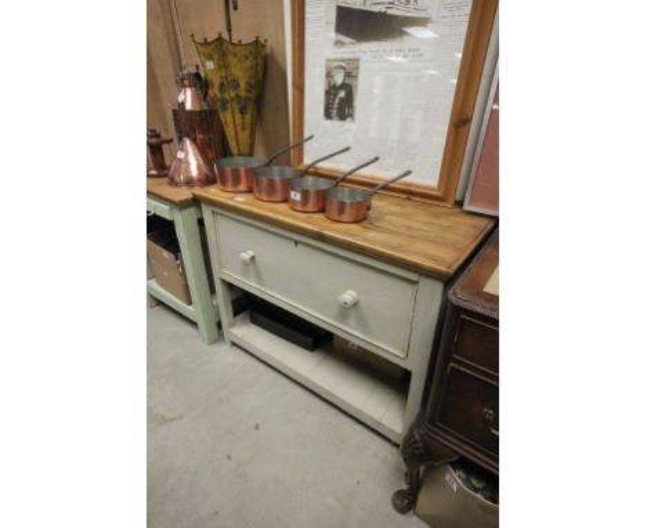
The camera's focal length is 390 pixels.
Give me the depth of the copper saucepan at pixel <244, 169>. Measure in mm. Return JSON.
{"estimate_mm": 1128}
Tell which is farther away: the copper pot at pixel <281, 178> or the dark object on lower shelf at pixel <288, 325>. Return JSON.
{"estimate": "dark object on lower shelf"}
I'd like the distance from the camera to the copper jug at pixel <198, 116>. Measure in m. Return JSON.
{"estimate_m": 1.284}
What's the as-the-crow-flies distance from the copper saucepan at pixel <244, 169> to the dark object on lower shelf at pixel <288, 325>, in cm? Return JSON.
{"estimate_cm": 57.3}
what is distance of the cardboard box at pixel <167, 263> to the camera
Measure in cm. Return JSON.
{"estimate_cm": 142.2}
